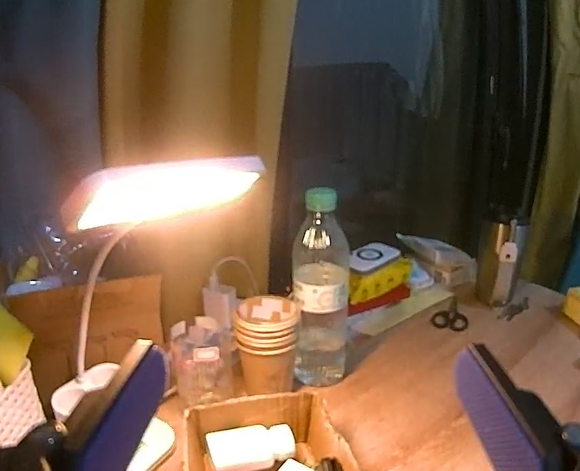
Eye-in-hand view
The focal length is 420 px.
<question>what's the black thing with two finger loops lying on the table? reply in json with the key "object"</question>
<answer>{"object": "scissors"}</answer>
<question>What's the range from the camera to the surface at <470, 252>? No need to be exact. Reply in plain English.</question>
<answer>It's roughly 125 cm from the lens.</answer>
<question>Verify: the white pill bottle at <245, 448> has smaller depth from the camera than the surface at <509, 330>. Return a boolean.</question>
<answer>true</answer>
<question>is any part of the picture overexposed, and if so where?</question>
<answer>yes, around the glowing lamp</answer>
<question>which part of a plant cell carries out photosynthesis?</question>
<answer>the chloroplast</answer>
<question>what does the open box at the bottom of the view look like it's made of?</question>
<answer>brown cardboard</answer>
